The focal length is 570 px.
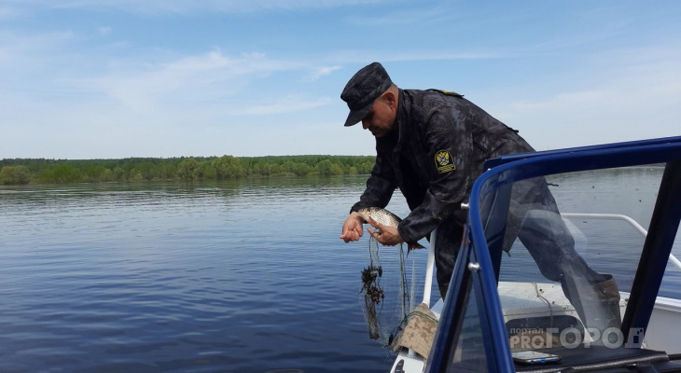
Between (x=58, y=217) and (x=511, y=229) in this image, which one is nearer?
(x=511, y=229)

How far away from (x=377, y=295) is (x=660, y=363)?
3.91 meters

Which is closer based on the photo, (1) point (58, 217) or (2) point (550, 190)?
(2) point (550, 190)

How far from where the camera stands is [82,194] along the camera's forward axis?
60.3 metres

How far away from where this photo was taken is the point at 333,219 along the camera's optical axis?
96.8ft

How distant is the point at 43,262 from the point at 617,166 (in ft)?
67.0

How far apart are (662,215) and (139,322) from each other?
9.99 metres

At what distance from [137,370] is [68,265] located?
459 inches

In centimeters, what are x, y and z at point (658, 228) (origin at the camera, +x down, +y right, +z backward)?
(20, 151, -272)

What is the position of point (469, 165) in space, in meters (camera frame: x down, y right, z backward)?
(-0.14, 0.84, -3.73)

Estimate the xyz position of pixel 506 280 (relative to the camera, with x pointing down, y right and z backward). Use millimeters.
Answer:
(406, 716, -2471)

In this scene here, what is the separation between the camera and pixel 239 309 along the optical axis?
38.1 ft

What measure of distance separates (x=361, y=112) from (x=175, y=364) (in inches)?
233

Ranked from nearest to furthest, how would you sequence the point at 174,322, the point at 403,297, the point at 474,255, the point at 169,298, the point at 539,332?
the point at 474,255 → the point at 539,332 → the point at 403,297 → the point at 174,322 → the point at 169,298

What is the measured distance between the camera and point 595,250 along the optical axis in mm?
2645

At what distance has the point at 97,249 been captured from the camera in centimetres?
2150

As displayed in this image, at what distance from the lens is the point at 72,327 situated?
1068 cm

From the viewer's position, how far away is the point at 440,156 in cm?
367

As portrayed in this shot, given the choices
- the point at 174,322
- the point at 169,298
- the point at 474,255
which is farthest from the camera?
the point at 169,298

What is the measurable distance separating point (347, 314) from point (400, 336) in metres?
7.03

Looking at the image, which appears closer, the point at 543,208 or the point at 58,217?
the point at 543,208

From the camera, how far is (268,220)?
30781 millimetres

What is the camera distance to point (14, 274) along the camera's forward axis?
1691cm
